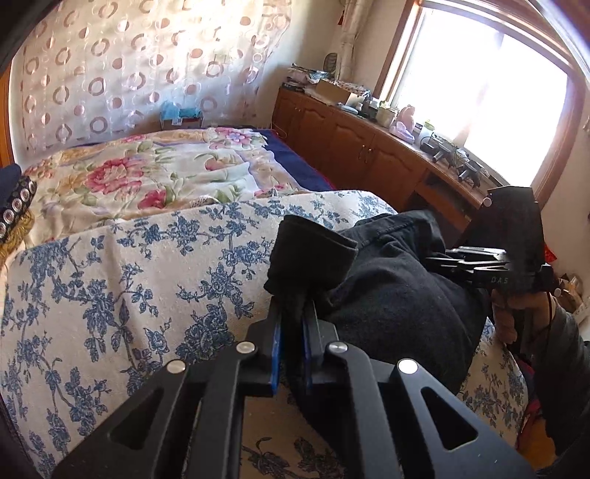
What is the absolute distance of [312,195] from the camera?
0.985ft

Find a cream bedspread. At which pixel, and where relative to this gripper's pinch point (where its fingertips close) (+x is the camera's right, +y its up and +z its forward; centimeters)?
(111, 280), offset (-14.8, 0.6, 0.7)

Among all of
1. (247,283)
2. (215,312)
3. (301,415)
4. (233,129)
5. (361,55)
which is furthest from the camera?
(361,55)

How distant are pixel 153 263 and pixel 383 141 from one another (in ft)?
4.320

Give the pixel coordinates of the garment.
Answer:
[391, 295]

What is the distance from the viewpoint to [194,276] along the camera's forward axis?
0.167 metres

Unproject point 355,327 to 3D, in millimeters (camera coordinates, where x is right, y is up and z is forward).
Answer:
(39, -52, 132)

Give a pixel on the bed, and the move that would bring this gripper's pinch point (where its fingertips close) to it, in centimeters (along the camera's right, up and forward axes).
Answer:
[155,173], offset (-51.3, 29.8, 56.7)

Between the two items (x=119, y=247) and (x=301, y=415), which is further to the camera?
(x=119, y=247)

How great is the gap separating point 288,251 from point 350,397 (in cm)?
7.4

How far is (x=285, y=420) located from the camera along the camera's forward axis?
0.111 m

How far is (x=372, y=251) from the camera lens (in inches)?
7.98

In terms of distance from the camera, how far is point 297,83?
1578 mm

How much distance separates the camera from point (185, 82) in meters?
1.249

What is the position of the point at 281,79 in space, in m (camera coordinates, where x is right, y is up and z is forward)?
(-0.105, 1.500, 1.651)

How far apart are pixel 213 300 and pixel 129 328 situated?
70 mm

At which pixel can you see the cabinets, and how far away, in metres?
(354,147), 1.318 metres

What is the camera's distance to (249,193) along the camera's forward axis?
0.729 m

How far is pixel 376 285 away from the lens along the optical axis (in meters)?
0.153

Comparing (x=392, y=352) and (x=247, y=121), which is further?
(x=247, y=121)

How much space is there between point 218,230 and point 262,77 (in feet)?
6.428
